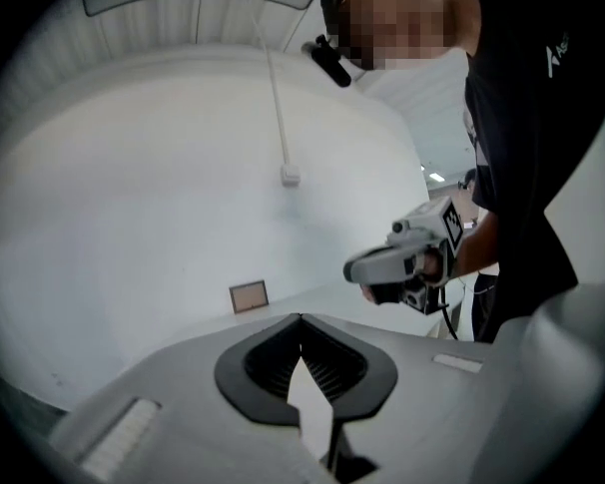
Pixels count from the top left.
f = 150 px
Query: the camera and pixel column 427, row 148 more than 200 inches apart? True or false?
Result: False
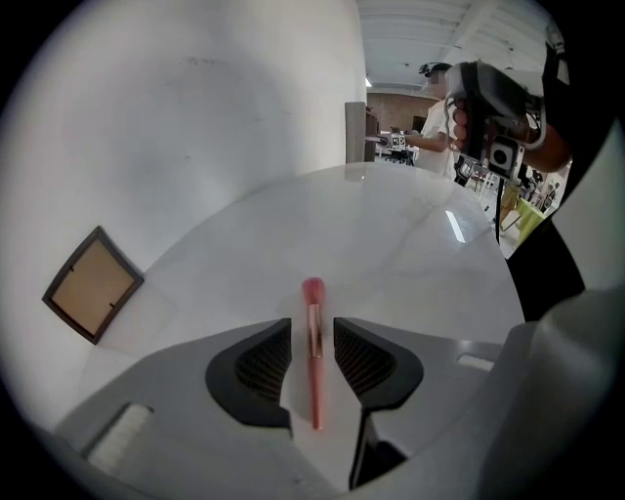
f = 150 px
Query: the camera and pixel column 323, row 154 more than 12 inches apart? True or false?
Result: True
